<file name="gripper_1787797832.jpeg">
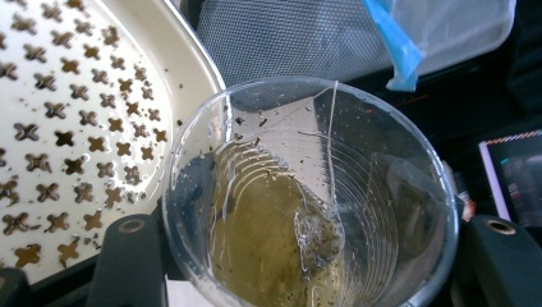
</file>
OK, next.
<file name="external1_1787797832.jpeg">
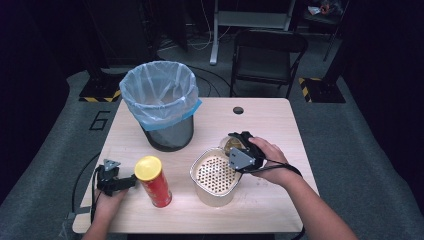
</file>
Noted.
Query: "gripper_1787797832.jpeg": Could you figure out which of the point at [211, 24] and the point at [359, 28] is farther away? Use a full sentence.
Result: Seen from the camera, of the point at [211, 24] and the point at [359, 28] the further one is the point at [211, 24].
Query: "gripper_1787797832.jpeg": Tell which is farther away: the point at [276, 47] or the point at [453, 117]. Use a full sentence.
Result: Of the point at [276, 47] and the point at [453, 117], the more distant from the viewpoint is the point at [453, 117].
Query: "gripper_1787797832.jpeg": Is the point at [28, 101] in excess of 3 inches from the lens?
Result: Yes
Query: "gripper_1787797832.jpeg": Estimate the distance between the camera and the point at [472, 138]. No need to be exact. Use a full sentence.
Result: The camera depth at the point at [472, 138] is 58 inches.
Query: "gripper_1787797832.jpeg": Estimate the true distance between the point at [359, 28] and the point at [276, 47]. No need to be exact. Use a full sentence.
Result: The point at [276, 47] lies at a distance from the point at [359, 28] of about 3 inches.
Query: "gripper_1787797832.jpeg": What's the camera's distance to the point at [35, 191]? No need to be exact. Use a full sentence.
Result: In camera coordinates, the point at [35, 191] has a depth of 4 inches.
